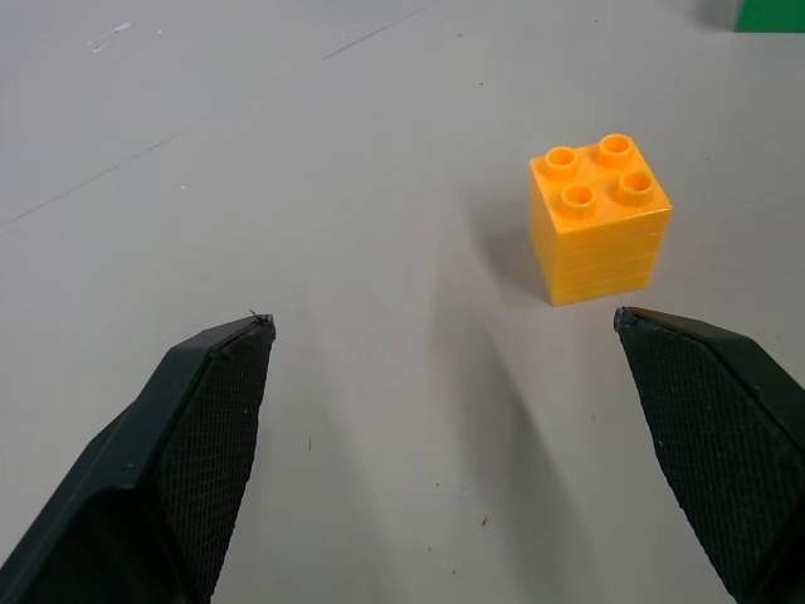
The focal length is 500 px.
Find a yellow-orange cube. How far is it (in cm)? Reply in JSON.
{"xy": [599, 215], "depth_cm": 13.0}
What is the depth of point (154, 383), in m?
0.068
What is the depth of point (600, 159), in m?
0.137
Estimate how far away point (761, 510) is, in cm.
6.1
